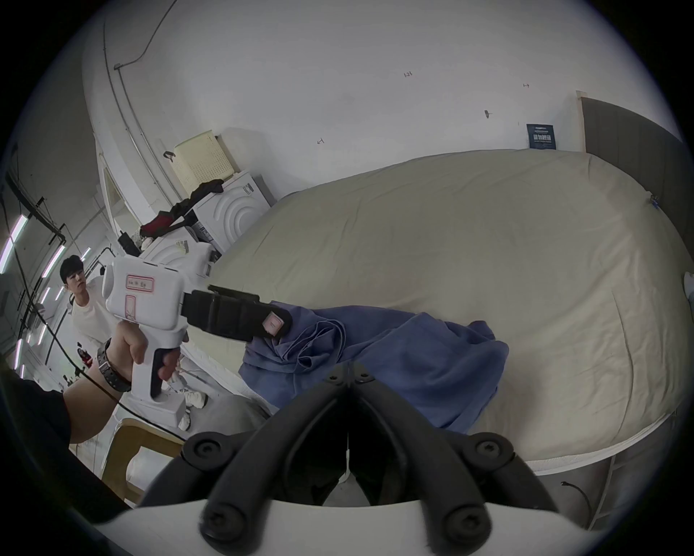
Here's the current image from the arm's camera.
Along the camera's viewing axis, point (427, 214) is 483 mm out.
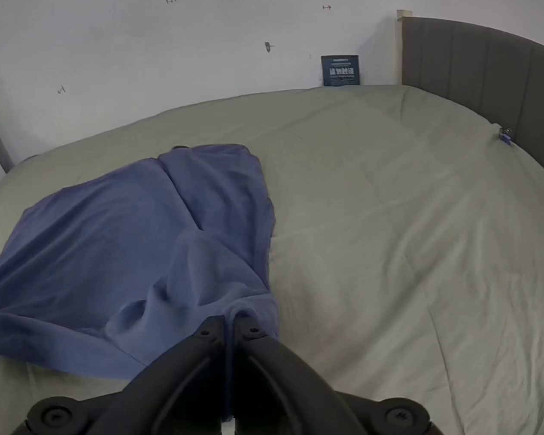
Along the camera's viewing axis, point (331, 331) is 215 mm out.
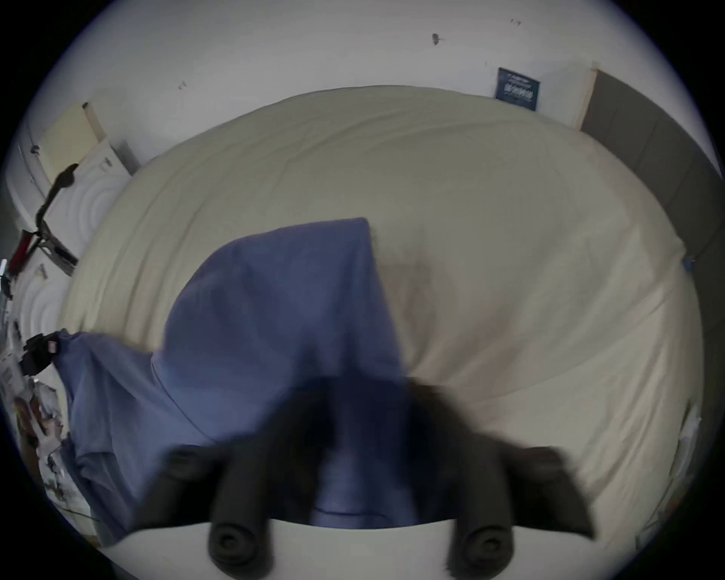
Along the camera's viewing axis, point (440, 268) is 130 mm out.
